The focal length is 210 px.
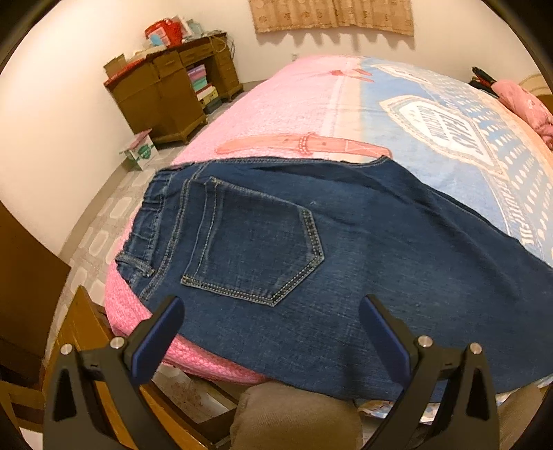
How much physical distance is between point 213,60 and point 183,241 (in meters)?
2.02

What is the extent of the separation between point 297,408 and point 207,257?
0.550 ft

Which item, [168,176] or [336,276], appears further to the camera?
[168,176]

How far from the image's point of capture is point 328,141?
279 millimetres

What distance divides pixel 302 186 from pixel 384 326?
6.36 inches

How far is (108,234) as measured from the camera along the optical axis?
3.314ft

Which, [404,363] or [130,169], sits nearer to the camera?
[404,363]

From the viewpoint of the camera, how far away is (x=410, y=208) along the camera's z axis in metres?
0.19

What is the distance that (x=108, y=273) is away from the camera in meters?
0.26

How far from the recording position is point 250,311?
0.18 metres

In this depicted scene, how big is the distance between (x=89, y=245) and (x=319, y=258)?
1.48 metres

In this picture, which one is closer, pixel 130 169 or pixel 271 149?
pixel 271 149

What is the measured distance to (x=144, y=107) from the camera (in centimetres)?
112.8

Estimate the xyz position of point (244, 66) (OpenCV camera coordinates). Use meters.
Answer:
(-0.271, -1.785, 1.689)

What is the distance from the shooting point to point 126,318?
0.22 metres

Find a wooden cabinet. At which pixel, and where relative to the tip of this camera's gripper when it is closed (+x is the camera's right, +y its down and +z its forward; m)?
[166, 93], offset (-0.707, -1.000, 0.929)

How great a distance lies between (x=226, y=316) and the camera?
0.18 m

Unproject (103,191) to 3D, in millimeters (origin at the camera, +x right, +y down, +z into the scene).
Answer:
(-1266, -342, 1208)
